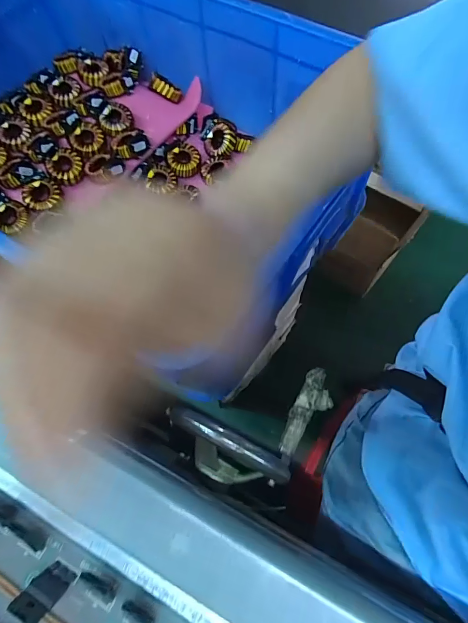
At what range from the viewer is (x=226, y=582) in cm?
17.6

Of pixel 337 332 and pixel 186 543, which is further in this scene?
pixel 337 332

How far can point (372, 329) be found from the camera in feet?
3.397

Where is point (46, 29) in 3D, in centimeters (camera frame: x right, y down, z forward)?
(-32.2, -48.5, 62.9)

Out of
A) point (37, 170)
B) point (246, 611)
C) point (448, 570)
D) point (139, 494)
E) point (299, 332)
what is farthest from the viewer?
point (299, 332)

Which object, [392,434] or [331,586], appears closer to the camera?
[331,586]

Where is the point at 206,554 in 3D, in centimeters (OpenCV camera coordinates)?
(-1.4, 12.1, 18.2)

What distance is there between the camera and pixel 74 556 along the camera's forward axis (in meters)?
0.192

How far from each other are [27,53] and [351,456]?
0.816 meters

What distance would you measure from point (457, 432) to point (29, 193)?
56.9 cm

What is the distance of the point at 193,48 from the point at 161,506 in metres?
0.611

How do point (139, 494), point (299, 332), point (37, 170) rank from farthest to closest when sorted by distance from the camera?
point (299, 332) > point (37, 170) > point (139, 494)

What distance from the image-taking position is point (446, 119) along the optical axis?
7.10 inches

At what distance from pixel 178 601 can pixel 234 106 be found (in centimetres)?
61.9

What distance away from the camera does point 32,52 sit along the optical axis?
64.6cm

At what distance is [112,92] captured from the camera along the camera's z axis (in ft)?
1.924

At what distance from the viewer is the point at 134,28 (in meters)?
0.583

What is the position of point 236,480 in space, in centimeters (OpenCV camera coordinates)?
(0.2, 12.2, 26.3)

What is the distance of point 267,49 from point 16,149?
0.399 meters

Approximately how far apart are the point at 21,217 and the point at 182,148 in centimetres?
25.0

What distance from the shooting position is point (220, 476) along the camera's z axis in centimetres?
25.8

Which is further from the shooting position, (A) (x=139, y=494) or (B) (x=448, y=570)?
(B) (x=448, y=570)

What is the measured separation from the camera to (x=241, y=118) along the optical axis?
0.592 meters
